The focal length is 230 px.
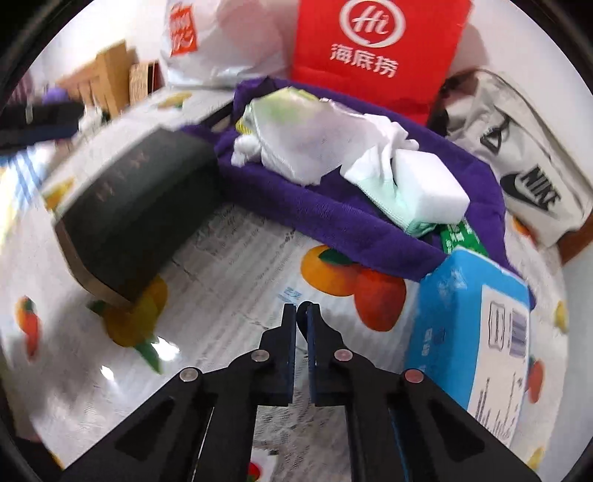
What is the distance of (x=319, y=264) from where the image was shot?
0.541ft

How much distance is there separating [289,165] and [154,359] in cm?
16.6

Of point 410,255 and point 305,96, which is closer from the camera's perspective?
point 410,255

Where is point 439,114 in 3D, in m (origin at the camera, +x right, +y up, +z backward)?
(0.215, 0.214, -0.260)

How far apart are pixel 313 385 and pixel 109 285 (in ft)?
0.410

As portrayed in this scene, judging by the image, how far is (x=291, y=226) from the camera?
17.2 centimetres

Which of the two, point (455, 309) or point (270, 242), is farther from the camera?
point (270, 242)

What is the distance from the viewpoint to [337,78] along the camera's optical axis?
0.865ft

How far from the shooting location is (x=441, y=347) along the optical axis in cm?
10.0

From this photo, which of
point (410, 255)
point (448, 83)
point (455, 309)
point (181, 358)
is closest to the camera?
point (455, 309)

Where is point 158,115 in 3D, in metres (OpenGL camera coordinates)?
(-0.223, 0.213, -0.256)

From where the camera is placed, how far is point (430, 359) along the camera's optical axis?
0.341ft

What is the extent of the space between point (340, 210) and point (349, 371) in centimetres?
10.2

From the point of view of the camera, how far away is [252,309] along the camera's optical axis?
0.475ft

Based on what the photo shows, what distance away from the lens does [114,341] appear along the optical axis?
115 millimetres

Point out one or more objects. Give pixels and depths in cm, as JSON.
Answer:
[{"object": "blue tissue pack", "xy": [478, 319], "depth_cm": 9.4}, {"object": "white sponge block", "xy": [426, 181], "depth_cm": 16.0}]

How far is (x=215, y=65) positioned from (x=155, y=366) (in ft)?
1.296

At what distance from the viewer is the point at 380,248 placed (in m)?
0.150
